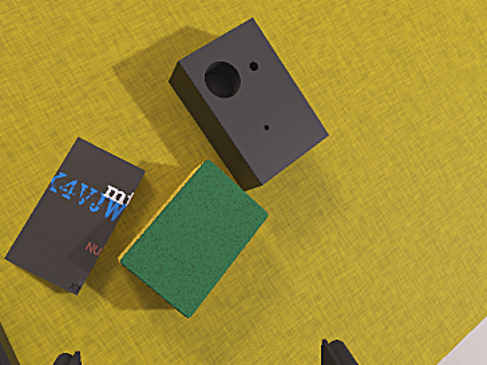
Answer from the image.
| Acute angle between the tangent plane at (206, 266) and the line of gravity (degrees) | 90 degrees |
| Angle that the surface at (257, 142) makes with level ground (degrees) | 0 degrees |
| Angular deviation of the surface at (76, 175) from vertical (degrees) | 78 degrees |
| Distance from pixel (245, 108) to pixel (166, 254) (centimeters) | 13 centimetres |
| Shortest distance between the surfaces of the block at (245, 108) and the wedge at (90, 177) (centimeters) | 6 centimetres |
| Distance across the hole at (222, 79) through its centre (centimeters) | 3 centimetres |
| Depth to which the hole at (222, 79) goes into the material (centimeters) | 2 centimetres |
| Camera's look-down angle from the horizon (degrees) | 67 degrees |
